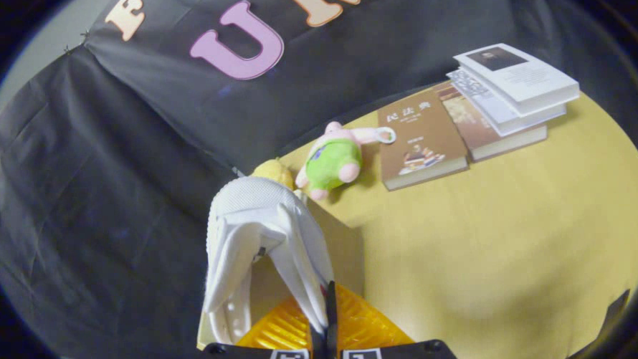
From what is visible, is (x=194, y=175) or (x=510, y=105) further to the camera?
(x=194, y=175)

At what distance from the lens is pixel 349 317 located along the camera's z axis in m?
0.09

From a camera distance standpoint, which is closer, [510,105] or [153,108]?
[510,105]

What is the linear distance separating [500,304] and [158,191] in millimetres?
1040

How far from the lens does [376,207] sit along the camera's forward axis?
0.44m

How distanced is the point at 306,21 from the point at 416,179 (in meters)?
0.63

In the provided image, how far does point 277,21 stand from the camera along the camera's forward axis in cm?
58.0

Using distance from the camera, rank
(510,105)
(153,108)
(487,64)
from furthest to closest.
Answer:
(153,108) → (487,64) → (510,105)

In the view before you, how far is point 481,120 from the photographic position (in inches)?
14.44

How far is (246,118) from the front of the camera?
2.916 ft

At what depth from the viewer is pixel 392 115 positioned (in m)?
0.55

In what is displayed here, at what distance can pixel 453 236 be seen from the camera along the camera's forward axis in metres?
0.31

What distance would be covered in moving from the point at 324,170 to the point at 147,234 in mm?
693

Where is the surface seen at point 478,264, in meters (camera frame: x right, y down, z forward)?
(0.224, 0.132, 0.254)

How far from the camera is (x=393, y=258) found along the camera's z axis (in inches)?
13.63

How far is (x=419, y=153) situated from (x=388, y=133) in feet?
0.34

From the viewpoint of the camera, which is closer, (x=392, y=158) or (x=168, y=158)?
(x=392, y=158)

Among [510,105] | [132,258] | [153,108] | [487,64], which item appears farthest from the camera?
[153,108]

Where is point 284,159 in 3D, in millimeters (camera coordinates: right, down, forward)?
(-127, -85, 848)

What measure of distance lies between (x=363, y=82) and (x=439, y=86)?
27.5 centimetres

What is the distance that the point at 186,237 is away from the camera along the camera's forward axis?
0.78m

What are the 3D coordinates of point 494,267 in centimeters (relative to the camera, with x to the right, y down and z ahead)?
(24.1, 13.4, 23.5)

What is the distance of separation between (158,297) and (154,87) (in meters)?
0.95
